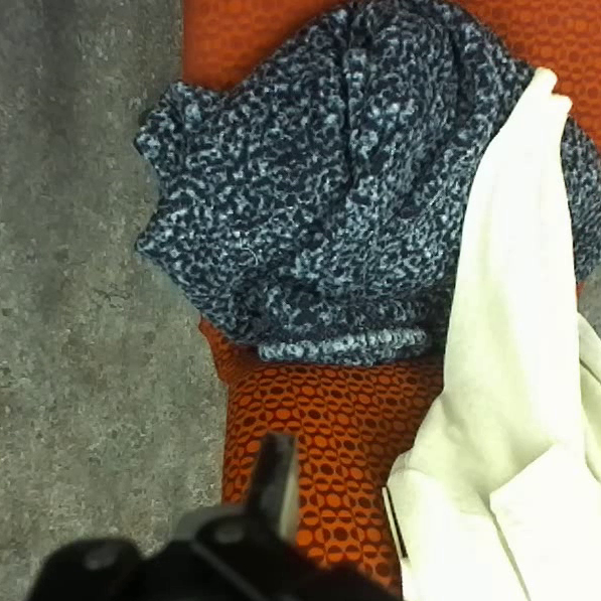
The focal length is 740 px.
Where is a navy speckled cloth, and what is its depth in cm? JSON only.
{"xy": [313, 164], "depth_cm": 64.5}
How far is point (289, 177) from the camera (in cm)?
64.6
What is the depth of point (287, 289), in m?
0.677
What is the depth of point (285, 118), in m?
0.635
